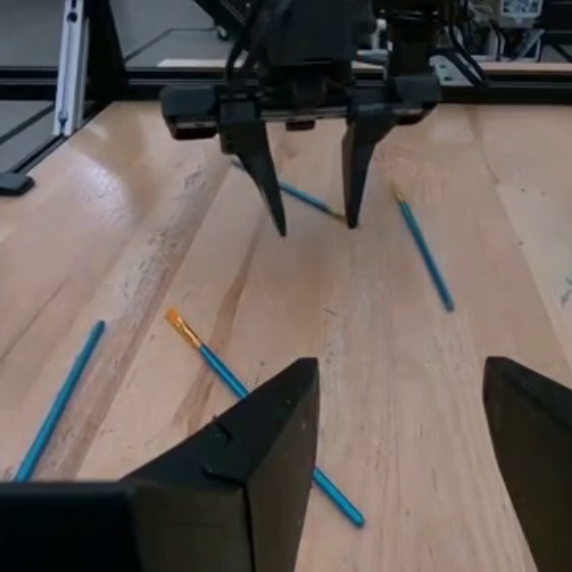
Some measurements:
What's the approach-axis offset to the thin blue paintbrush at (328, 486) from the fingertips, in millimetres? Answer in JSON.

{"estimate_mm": 77}

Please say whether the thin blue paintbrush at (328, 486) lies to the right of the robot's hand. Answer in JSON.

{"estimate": false}

